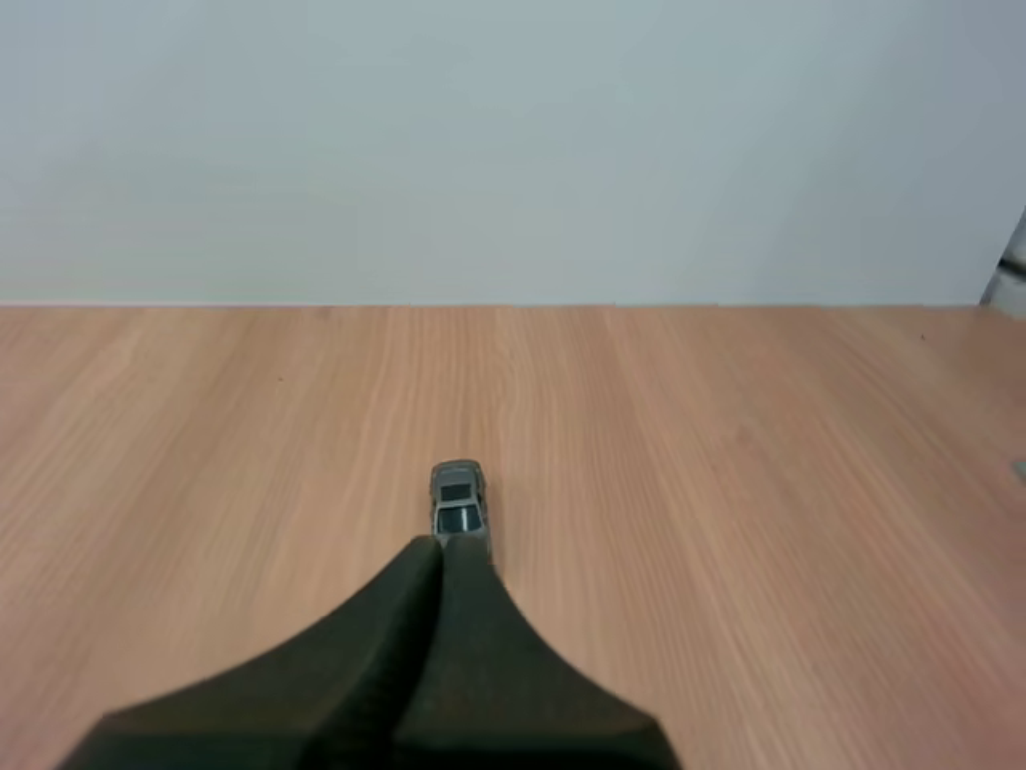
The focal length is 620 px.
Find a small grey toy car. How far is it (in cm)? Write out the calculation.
Location: (457, 480)
Opposite edges: (434, 509), (487, 507)
Size in pixels = sqrt((487 - 434)**2 + (509 - 507)**2) = 53 px
Real size ~ 2.4 cm
Depth = focal length * real size / size in pixels = 620 * 2.4 / 53 = 28.1 cm
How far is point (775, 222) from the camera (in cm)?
46.8
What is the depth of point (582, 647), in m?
0.25
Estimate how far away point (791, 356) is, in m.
0.44
